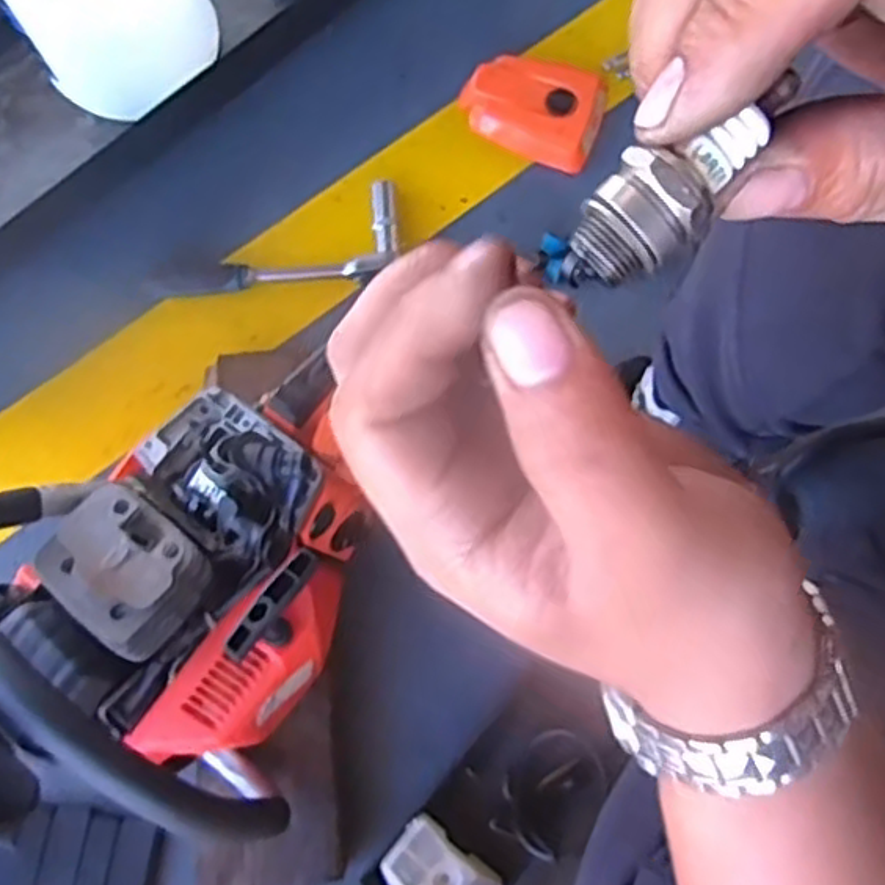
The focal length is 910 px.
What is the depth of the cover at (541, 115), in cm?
86.4
